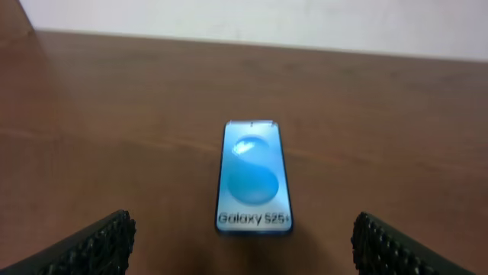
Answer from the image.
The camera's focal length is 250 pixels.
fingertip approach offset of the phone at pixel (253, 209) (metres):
0.116
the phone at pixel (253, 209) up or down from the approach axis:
down
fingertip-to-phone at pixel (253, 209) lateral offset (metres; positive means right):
0.008
